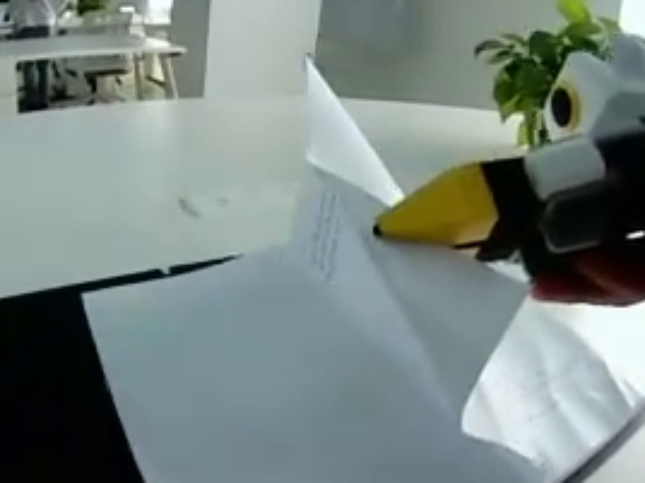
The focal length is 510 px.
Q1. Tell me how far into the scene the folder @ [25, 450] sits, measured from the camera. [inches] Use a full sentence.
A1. The camera sees the folder @ [25, 450] at a depth of 8.8in.

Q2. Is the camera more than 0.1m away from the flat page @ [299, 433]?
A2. Yes.

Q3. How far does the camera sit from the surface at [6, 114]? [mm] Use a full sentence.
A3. The estimated depth of the surface at [6, 114] from the camera is 1927mm.

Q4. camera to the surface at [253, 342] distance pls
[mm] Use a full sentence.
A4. From the lens, the surface at [253, 342] is about 338mm away.

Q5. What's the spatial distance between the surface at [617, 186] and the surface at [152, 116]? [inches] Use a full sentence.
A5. The straight-line distance between the surface at [617, 186] and the surface at [152, 116] is 34.3in.

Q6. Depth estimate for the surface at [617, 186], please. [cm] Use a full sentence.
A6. The surface at [617, 186] lies at roughly 17.5cm from the camera.

